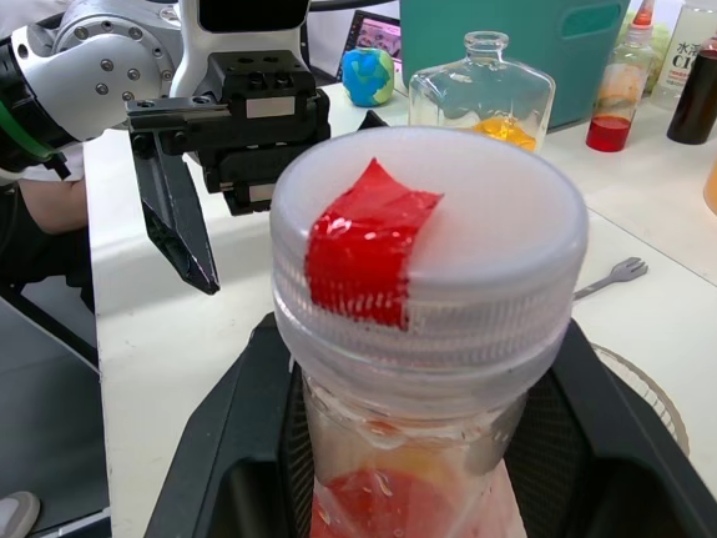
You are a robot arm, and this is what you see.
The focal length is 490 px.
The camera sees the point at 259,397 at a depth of 63 millimeters.
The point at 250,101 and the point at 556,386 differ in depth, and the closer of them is the point at 556,386.
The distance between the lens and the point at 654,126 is 557 millimeters.
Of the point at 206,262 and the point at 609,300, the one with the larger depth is the point at 609,300.
